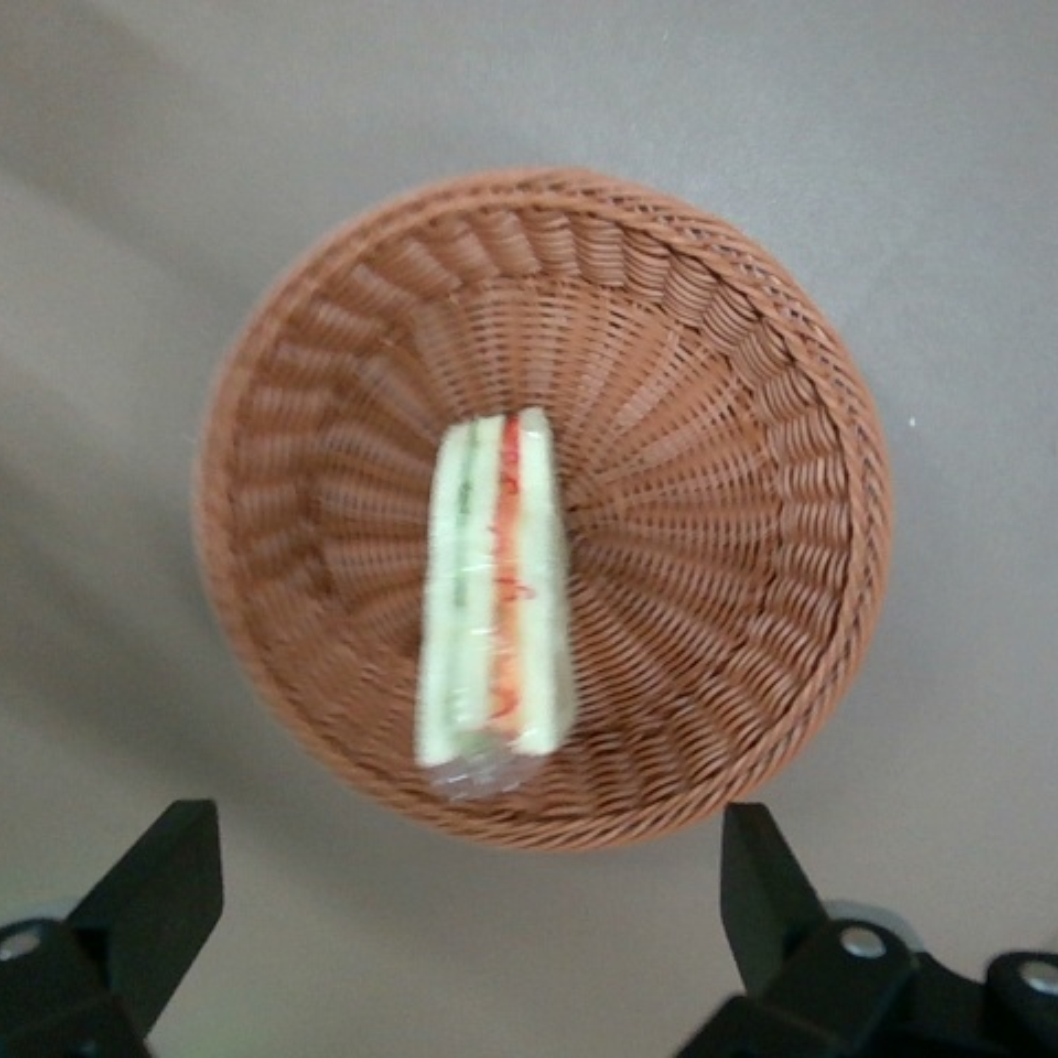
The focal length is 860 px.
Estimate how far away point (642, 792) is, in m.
0.393
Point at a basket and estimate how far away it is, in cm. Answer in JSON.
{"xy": [803, 355], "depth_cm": 32.3}
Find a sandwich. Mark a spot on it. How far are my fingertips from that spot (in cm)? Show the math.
Where the fingertips would meet: at (478, 814), depth ≈ 16.3 cm
Sandwich: at (492, 600), depth ≈ 32.7 cm
Forward = object depth - fingertip depth = 32.7 - 16.3 = 16.4 cm
Right of the fingertips ≈ -0.7 cm
Down from the fingertips ≈ -2.9 cm
Distance = sqrt(forward^2 + right^2 + down^2) = sqrt(16.4^2 + (-0.7)^2 + (-2.9)^2) = 16.7 cm
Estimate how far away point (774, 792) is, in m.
0.434
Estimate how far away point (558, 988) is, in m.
0.482
